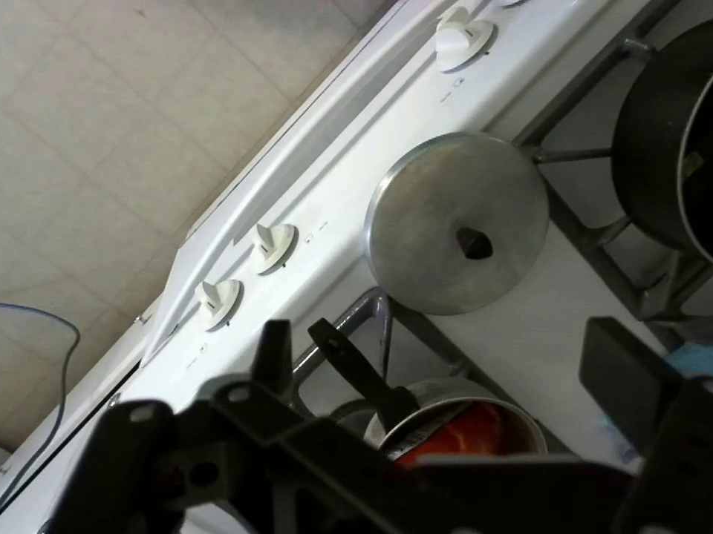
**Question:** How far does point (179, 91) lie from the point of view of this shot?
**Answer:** 48.8 in

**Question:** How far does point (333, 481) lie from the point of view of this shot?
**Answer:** 3.3 in

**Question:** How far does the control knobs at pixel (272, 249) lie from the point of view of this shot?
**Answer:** 19.4 in

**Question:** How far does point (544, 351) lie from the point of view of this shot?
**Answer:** 20.9 in

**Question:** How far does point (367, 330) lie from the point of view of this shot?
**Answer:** 19.3 in

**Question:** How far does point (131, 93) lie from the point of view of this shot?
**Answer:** 48.0 in

